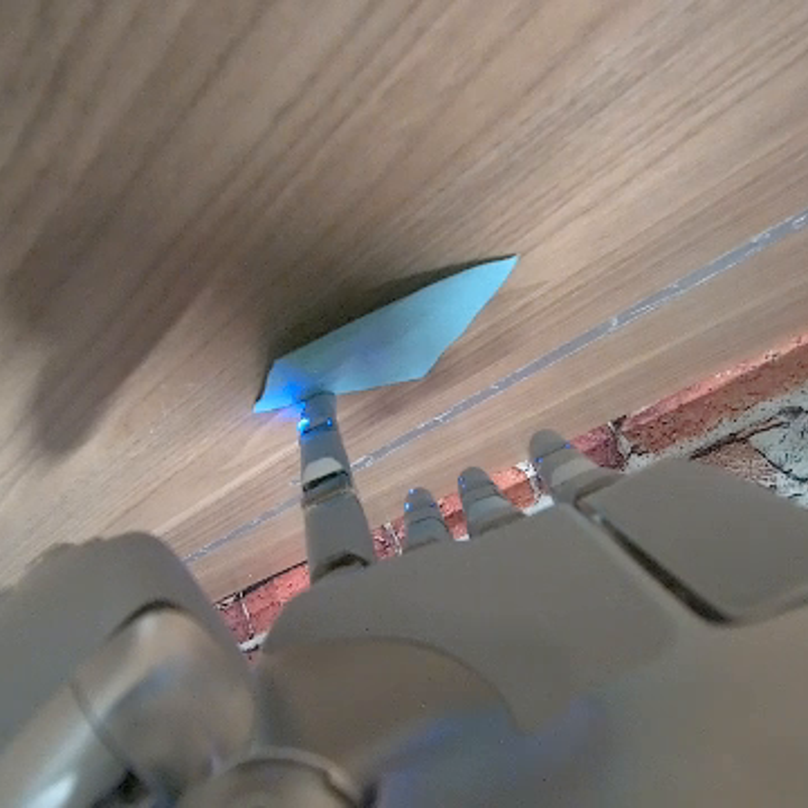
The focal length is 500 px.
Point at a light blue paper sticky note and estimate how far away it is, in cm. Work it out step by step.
Location: (378, 351)
Edges: (254, 411), (486, 302)
Apparent span = √((486 - 254)² + (411 - 302)²) = 256 px
True span ≈ 9.2 cm
Distance = focal length × true span / apparent span = 500 × 9.2 / 256 = 18.0 cm
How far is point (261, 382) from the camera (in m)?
0.18
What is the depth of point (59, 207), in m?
0.09
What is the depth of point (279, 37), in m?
0.08
